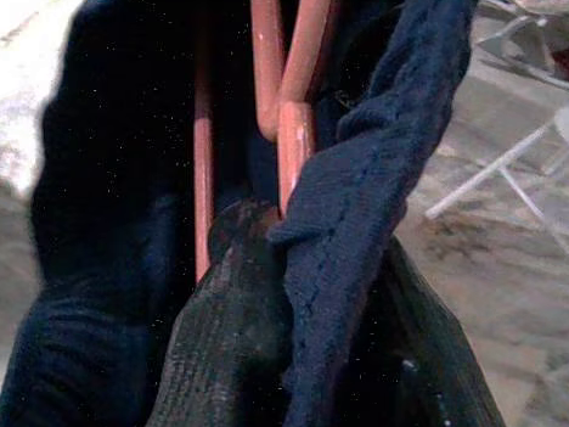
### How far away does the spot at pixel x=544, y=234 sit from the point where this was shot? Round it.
114 cm.

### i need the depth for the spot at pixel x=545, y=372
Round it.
97 cm.

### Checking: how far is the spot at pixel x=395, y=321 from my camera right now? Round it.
6 cm.

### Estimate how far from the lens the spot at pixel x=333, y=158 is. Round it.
7 cm.

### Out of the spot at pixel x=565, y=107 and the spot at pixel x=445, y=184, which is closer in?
The spot at pixel x=565, y=107.

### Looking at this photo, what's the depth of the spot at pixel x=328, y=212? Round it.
6 cm.

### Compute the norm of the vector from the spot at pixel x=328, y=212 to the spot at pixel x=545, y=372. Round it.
108 cm.

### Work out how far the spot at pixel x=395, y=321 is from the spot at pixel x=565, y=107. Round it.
90 cm.

